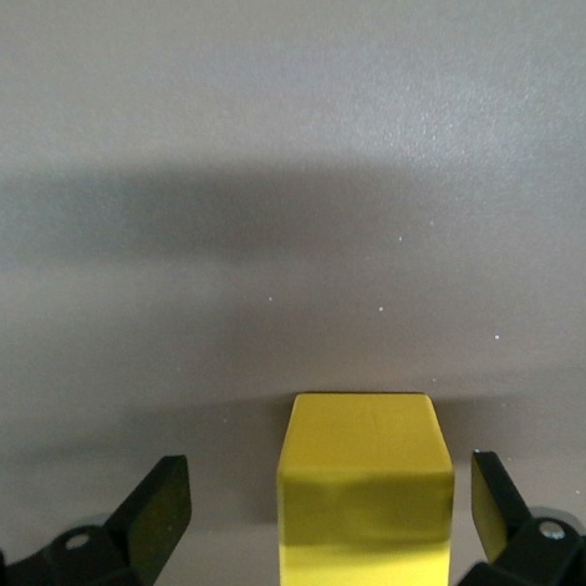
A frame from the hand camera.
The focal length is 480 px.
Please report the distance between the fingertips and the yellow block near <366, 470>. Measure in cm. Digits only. 3.5
